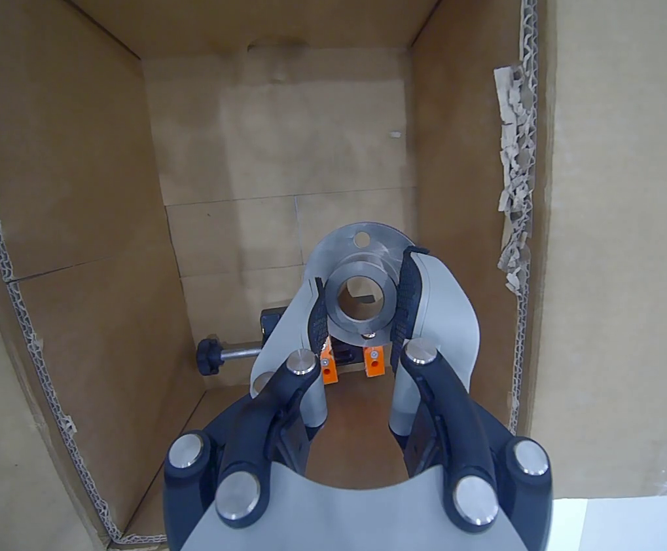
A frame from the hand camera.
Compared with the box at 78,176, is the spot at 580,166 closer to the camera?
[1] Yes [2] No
1
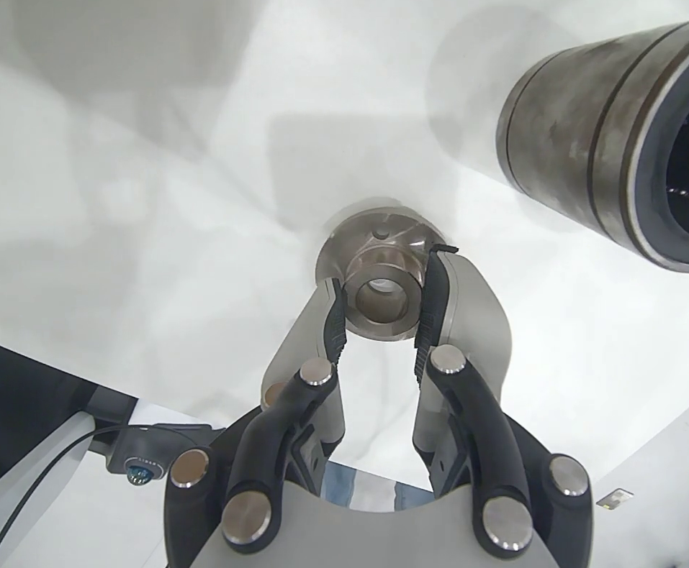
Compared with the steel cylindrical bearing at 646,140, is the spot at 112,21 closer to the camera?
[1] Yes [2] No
2
